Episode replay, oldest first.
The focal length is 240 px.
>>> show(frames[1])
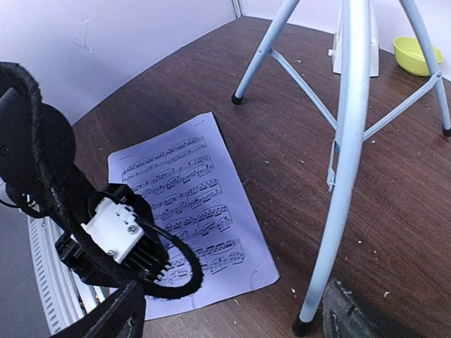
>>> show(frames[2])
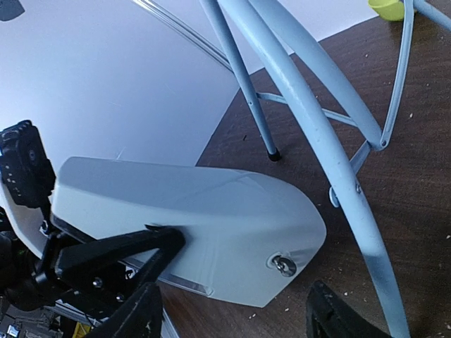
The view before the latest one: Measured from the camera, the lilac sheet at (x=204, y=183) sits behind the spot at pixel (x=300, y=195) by 0.044 m.
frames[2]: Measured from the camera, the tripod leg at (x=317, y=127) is 0.100 m away.
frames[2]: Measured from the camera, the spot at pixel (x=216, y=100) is 0.812 m away.
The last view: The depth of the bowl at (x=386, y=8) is 0.278 m.
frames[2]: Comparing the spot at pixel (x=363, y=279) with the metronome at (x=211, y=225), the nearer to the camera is the metronome at (x=211, y=225).
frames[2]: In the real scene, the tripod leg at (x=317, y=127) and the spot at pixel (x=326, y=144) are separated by 0.009 m, point to point.
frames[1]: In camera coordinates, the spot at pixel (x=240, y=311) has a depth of 0.218 m.
